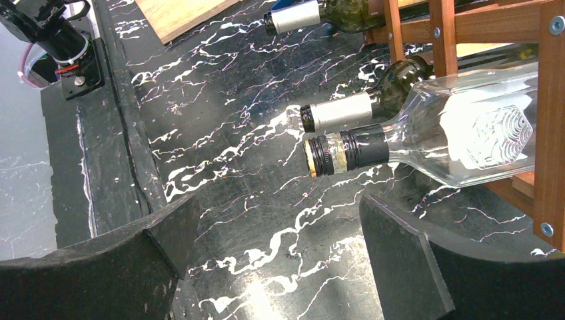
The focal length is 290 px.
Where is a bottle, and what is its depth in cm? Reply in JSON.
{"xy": [460, 133], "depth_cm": 17.3}
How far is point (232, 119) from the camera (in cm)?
41.2
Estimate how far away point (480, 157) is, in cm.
17.4
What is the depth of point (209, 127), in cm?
41.4
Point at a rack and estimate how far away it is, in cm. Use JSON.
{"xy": [497, 21], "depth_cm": 17.1}
